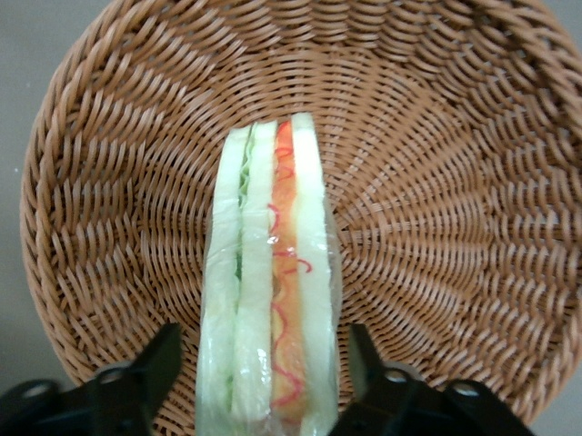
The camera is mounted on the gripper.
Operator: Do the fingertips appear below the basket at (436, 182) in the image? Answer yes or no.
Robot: Yes.
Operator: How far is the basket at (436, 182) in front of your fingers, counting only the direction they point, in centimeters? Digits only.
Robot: 5.3
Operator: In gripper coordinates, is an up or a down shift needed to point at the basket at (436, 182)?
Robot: up
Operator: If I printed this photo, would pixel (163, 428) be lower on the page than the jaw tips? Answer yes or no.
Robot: Yes.
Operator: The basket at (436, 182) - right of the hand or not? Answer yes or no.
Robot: Yes.
